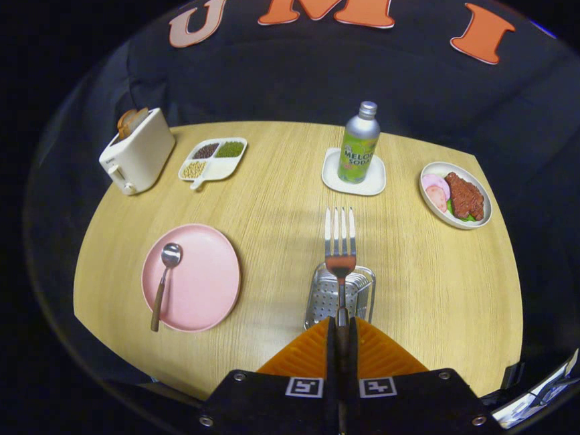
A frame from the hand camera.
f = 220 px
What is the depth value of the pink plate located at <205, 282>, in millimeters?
338
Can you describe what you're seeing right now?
I'm looking down at a light wooden table set with food, dishes, a drink and a toaster against a dark cloth backdrop, with a fork held in my gripper.
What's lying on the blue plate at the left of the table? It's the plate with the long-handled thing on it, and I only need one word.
Spoon (the plate is pink, not blue).
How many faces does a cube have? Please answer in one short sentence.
A cube has six faces.
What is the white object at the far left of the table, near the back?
It's a white toaster with bread sticking out of the top.
